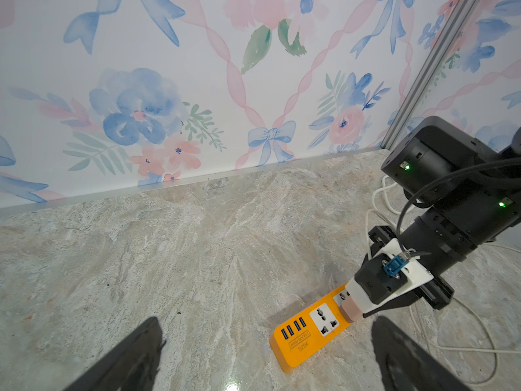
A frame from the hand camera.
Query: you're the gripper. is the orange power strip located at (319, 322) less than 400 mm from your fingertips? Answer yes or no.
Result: Yes.
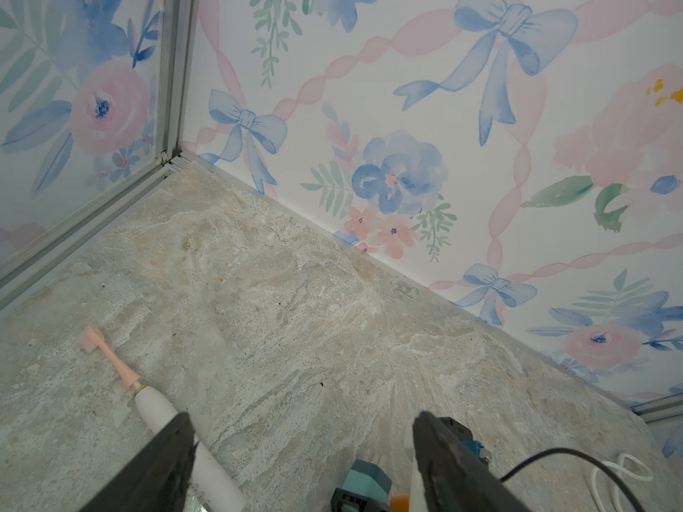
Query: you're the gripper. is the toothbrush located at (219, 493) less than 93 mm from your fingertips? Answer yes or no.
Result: No.
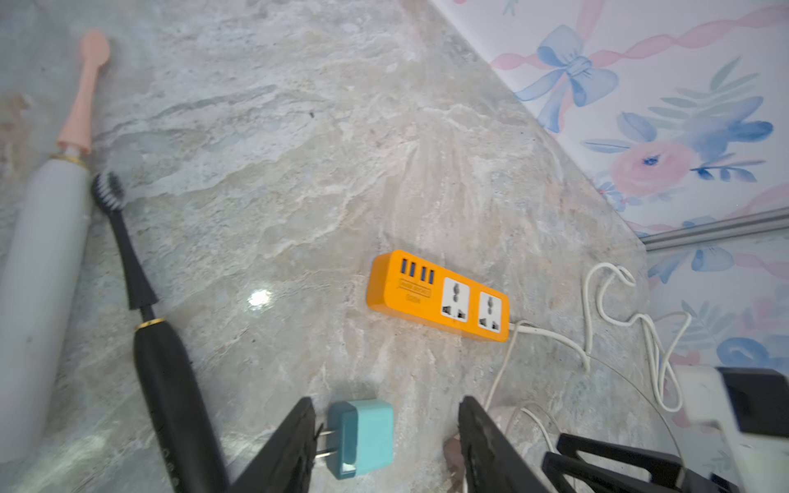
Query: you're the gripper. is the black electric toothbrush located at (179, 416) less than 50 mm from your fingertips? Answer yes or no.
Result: No.
